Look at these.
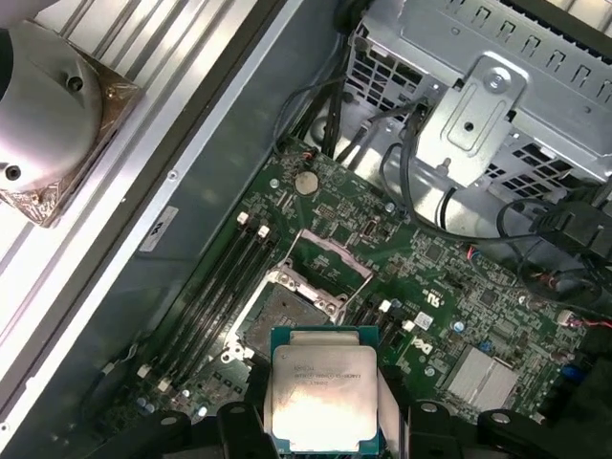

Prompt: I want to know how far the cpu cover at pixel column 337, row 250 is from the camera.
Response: About 32.2cm

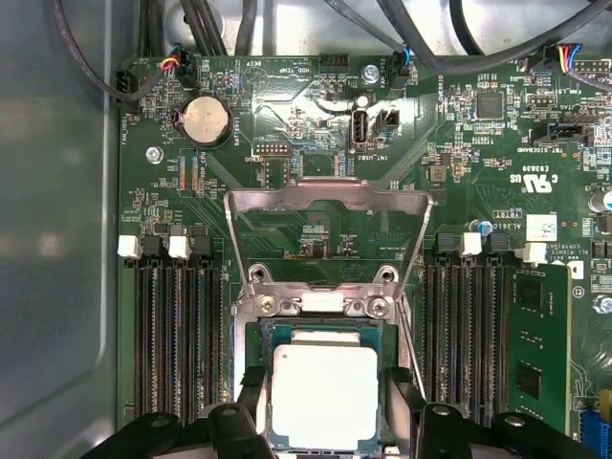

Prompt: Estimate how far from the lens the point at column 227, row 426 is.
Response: About 9.8cm

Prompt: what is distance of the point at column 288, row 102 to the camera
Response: About 16.6cm

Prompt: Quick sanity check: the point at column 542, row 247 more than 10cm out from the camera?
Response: Yep

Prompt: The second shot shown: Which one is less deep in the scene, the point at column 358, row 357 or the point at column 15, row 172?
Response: The point at column 15, row 172

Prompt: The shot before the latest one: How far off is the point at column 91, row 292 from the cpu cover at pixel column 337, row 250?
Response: About 19.5cm

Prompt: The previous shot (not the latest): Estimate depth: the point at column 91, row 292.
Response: About 17.5cm

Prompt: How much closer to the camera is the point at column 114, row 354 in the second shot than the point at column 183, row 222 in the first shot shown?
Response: 7.8cm

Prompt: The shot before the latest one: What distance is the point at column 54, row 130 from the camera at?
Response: About 30.7cm

